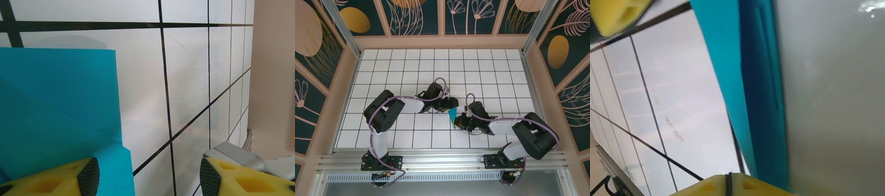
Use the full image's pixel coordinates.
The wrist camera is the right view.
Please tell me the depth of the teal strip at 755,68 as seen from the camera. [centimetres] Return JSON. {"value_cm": 8.2}
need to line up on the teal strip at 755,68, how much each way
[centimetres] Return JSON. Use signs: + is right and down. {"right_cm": 0.8, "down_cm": -4.4}
